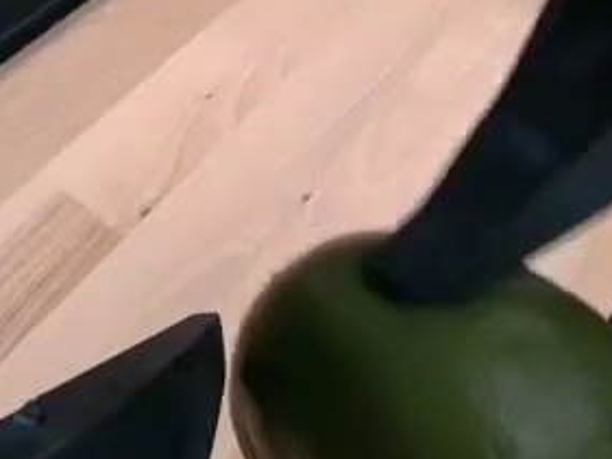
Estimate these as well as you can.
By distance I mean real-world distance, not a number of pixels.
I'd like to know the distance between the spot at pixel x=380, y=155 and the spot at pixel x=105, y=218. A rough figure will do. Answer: 14 cm
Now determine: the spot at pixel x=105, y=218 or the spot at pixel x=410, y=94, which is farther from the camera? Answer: the spot at pixel x=410, y=94
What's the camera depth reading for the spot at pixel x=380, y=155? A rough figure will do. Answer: 37 cm
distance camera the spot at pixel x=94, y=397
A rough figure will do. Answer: 8 cm
